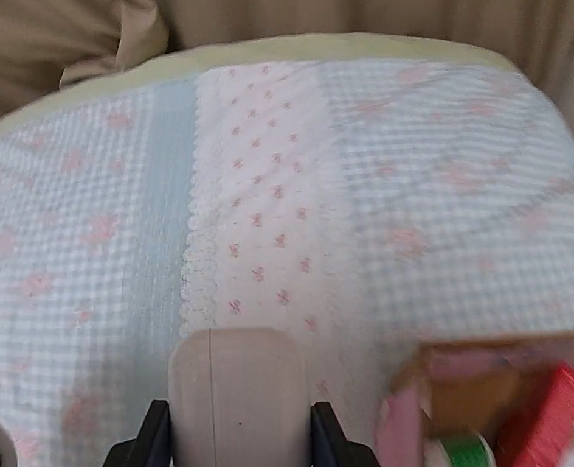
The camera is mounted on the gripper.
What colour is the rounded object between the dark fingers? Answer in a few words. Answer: Pale greyish white
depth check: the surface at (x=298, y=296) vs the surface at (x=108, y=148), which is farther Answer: The surface at (x=108, y=148) is the more distant one.
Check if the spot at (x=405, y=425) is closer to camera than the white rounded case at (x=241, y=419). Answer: No
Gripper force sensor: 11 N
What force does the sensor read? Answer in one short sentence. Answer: The gripper force sensor reads 11 N.
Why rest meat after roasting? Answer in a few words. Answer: To help it keep its juices
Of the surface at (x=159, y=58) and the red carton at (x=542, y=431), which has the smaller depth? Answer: the red carton at (x=542, y=431)
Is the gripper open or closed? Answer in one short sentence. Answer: The gripper is partly open, with its fingers on either side of a pale rounded object.
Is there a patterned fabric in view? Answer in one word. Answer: Yes
